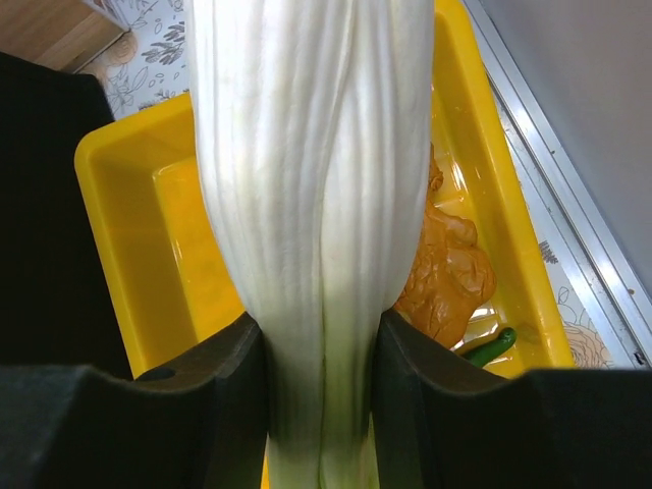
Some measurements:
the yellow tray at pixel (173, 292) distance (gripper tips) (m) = 0.177
